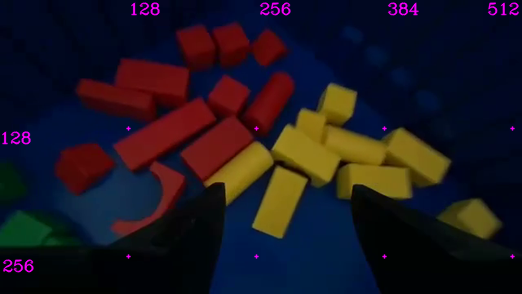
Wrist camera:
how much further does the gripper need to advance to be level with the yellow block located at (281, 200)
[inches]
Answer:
About 4.4in
